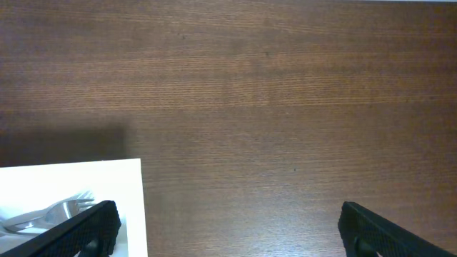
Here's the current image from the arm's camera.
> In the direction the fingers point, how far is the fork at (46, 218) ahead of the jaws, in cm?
~12.5 cm.
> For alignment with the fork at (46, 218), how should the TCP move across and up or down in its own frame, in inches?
8.3 in left, 5.3 in down.
